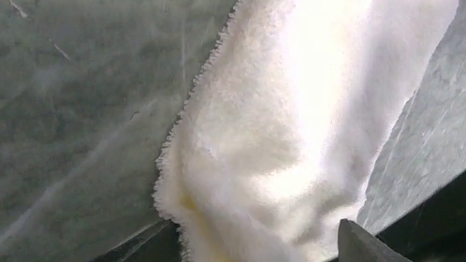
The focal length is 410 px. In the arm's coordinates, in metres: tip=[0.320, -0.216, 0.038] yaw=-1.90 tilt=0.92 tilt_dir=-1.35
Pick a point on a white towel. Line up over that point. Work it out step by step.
White towel: pixel (308, 80)
Going straight down, the gripper lands at: (226, 207)
Error right in the picture ≈ 0.051 m
Error up in the picture ≈ 0.042 m
Picture right, in the arm's axes = (cos(yaw), sin(yaw)) = (cos(-1.90), sin(-1.90)) = (-0.323, -0.946)
Picture up, in the arm's axes = (-sin(yaw), cos(yaw)) = (0.946, -0.323)
Move = error right × picture right + error up × picture up = 0.051 × (-0.323, -0.946) + 0.042 × (0.946, -0.323) = (0.023, -0.062) m
Target = tip + move = (0.320, -0.216) + (0.023, -0.062) = (0.343, -0.278) m
Distance to move = √(0.023² + (-0.062)²) = 0.066 m
Already lined up (within 0.02 m)? 0.066 ≥ 0.02, so no
